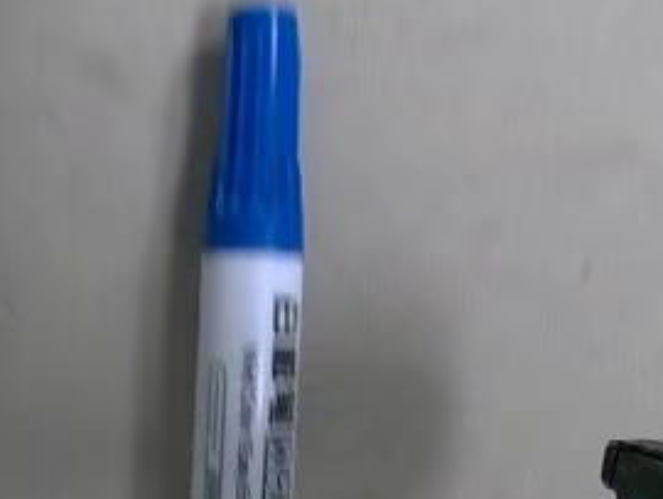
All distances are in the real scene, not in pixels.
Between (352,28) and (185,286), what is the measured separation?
0.041 m

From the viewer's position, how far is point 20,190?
0.131 metres

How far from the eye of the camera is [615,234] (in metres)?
0.136

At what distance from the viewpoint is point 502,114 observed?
13.5 centimetres

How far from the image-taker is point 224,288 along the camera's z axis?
4.89 inches

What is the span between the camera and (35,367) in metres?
0.130

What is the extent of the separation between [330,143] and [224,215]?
0.062ft

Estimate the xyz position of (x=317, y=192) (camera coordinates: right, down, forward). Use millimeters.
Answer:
(-2, -7, 134)

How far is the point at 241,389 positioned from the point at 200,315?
0.012 meters

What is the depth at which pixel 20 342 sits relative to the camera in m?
0.130

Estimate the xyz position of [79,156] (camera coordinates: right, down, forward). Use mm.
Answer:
(-35, -13, 132)

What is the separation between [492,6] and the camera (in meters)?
0.136

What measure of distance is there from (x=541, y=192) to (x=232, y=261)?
1.67 inches

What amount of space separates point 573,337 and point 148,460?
0.060m

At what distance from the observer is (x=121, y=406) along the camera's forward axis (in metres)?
0.130

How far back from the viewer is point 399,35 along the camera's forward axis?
0.440 feet

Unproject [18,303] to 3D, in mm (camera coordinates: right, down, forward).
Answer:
(-43, 7, 130)

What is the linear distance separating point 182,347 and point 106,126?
3.2 centimetres
